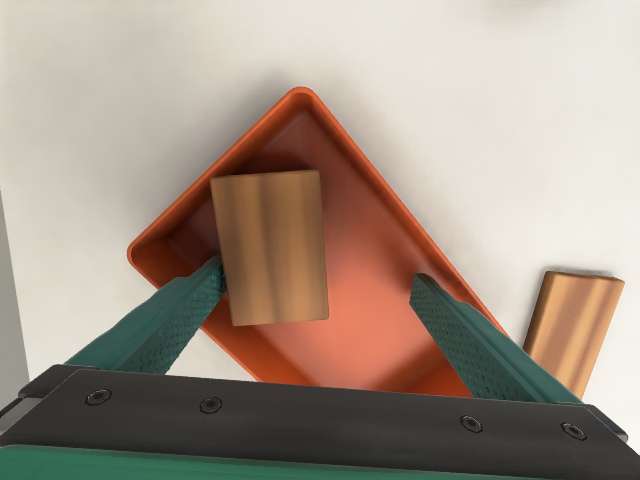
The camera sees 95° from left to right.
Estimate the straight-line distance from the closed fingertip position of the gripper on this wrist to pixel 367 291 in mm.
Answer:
38

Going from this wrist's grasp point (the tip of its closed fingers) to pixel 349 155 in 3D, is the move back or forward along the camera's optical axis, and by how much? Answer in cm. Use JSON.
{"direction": "back", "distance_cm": 2.2}

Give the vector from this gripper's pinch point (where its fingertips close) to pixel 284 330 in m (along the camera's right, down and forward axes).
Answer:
(-0.028, 0.041, 0.019)

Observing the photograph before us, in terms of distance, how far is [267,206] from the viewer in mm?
162

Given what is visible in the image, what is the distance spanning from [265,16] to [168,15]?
58 millimetres

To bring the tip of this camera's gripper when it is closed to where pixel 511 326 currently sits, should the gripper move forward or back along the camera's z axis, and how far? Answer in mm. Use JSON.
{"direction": "forward", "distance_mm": 26}

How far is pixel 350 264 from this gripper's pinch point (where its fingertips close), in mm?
25

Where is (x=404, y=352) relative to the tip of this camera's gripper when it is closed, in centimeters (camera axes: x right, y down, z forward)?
(6.6, 6.1, 2.6)

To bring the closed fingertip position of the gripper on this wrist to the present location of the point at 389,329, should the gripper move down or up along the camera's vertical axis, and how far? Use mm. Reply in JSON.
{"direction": "down", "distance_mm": 41}

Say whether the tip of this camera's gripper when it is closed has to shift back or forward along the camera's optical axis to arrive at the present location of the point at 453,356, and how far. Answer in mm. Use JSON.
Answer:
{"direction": "back", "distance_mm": 63}

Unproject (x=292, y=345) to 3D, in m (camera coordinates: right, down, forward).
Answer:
(-0.021, 0.082, 0.229)

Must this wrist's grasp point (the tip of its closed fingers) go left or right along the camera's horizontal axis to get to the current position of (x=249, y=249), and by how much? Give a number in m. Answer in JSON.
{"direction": "left", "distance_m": 0.041}

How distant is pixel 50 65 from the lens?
18.2cm

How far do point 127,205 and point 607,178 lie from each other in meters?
0.336

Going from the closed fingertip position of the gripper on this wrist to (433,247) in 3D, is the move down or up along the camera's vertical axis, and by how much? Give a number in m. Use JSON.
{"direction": "up", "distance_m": 0.024}

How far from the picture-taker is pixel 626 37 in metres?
0.185

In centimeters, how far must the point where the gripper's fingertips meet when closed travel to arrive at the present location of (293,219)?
6.0

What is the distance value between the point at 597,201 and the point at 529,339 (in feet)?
0.369

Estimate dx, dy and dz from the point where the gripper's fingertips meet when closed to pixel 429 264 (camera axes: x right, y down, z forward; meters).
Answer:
(0.079, -0.010, 0.008)

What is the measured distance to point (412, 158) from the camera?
0.655ft
